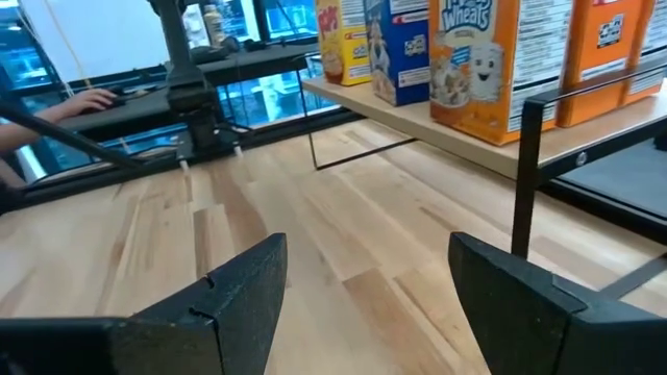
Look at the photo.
Q: How far does the camera sit from the point at (479, 198)? A rough figure will do.
A: 42 cm
Q: Is the point at (74, 45) more in the foreground than the point at (316, 188)?
A: no
Q: Estimate the true distance between the point at (326, 128) and the point at (479, 198). A rough figure will do.
A: 44 cm
Q: Tell me which of the point at (188, 297) and the point at (326, 128) sits nearer to the lens.
A: the point at (188, 297)
